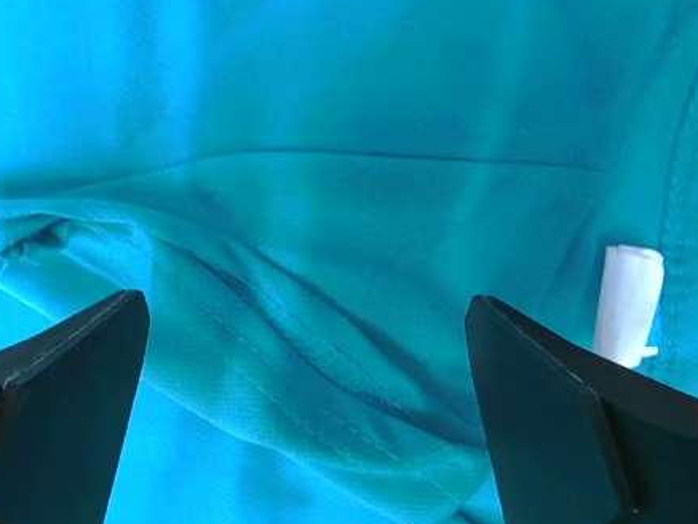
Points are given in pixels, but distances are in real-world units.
Pixel (192, 221) and pixel (96, 293): distance? Tell me briefly.
~3.2cm
Give the depth of pixel (149, 43) relative to the camera. Answer in a sentence.
It's roughly 15.7cm from the lens.
Order pixel (192, 221) and pixel (16, 512) by distance to the camera: which is closest? Answer in a sentence.
That's pixel (16, 512).
